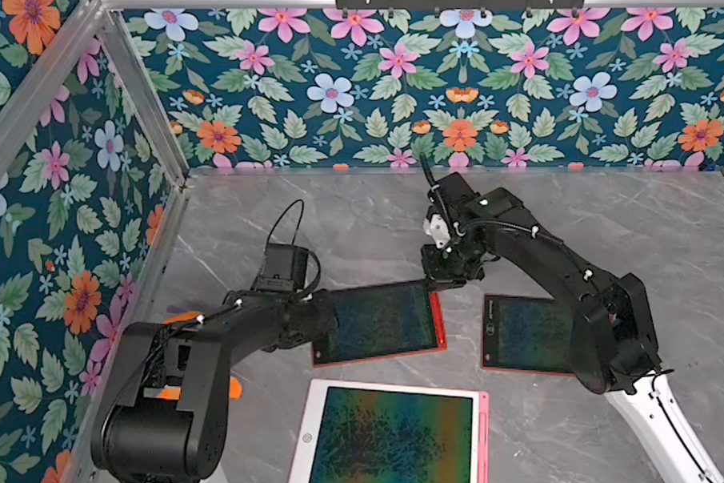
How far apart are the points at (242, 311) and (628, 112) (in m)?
0.850
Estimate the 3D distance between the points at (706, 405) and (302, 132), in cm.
88.2
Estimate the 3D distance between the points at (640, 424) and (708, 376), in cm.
34.0
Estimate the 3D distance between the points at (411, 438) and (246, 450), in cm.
24.6
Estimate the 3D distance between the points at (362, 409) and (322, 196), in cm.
46.0
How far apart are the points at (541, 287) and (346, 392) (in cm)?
37.0
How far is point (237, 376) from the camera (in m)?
0.933
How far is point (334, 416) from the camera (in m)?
0.899
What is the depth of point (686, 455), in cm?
67.4
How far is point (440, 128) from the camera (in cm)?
118.8
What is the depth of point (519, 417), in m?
0.904
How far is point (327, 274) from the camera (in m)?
1.070
